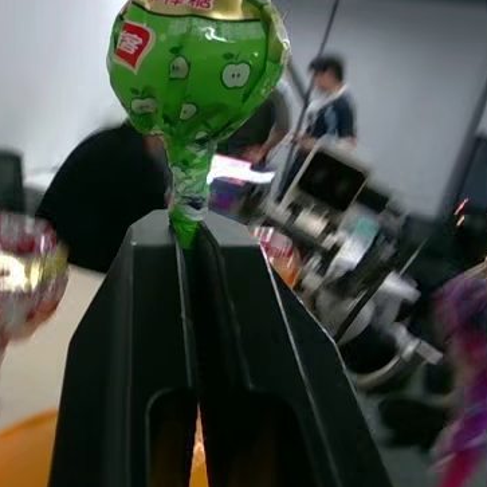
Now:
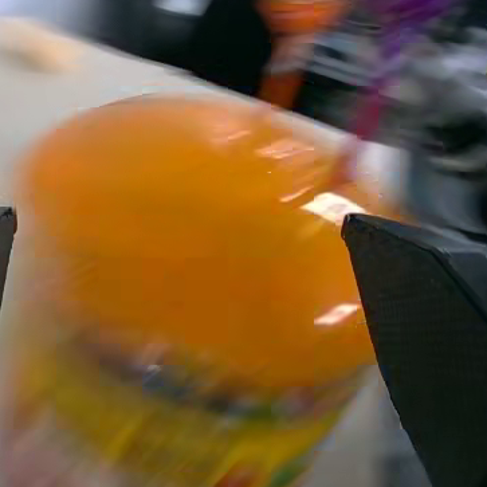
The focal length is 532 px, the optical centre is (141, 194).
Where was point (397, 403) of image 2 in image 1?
on the gripper
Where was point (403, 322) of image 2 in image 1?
on the gripper
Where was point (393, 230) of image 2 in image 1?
on the gripper
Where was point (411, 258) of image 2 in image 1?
on the gripper
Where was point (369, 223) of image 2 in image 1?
on the gripper
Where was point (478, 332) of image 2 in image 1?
on the gripper
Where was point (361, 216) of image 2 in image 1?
on the gripper
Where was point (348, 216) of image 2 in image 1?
on the gripper
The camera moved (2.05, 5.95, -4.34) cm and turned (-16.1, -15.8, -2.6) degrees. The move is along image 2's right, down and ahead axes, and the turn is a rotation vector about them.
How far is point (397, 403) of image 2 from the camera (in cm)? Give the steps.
Same point in image 1: it moves with the camera, so can't triangulate
Depth ≈ 8.1 cm
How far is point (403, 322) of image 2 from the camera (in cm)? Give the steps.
Same point in image 1: it moves with the camera, so can't triangulate
Depth ≈ 8.1 cm
